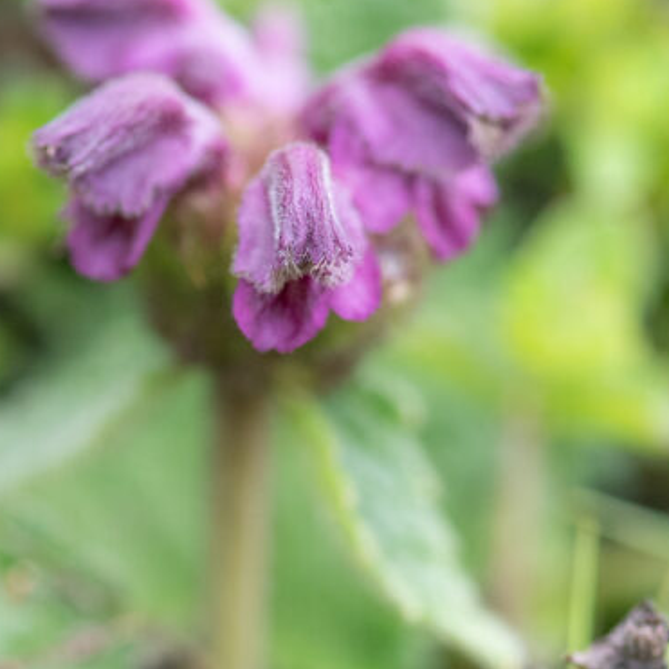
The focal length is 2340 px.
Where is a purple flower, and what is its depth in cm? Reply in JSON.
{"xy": [424, 132], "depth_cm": 19.9}
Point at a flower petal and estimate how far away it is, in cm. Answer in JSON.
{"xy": [143, 22], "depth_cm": 21.4}
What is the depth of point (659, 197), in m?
0.30
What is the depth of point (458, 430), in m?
0.28
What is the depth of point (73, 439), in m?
0.22
